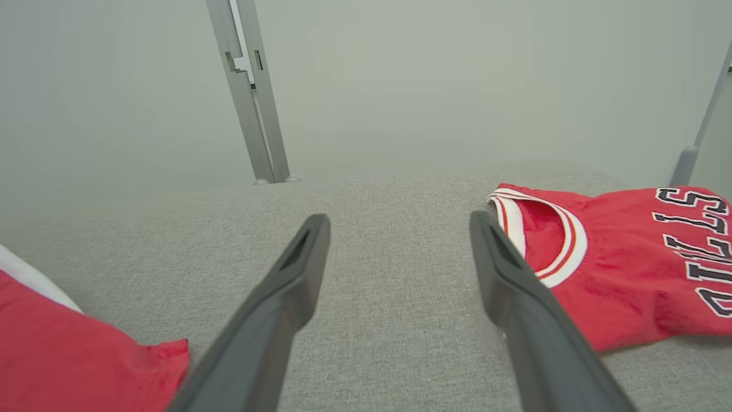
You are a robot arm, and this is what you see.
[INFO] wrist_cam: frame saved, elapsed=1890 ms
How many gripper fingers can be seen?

Two gripper fingers can be seen.

I need to know: is point (579, 358) over 100 millimeters from the camera?

No

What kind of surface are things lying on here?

A grey, carpet-like fabric surface

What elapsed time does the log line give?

The log line gives an elapsed time of 1890 ms.

Say which is nearer to the lens: point (581, 363) or the jersey at (649, 261).

Depth-wise, of point (581, 363) and the jersey at (649, 261), the nearer is point (581, 363).

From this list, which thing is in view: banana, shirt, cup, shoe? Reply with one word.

Shirt

